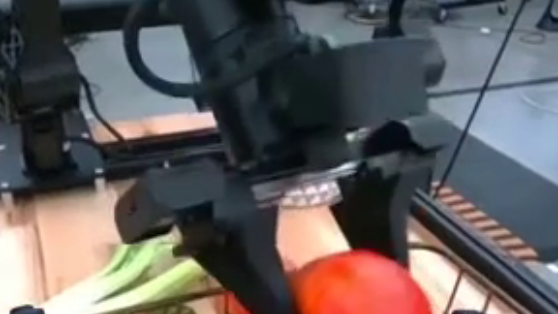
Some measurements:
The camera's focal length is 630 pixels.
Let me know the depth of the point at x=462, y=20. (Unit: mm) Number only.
4868
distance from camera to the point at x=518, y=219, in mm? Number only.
2354
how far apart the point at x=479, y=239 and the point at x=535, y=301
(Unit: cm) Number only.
9.7
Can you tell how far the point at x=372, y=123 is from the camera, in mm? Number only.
278
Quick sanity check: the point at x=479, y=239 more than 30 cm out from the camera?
yes
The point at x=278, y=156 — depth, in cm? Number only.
30.3
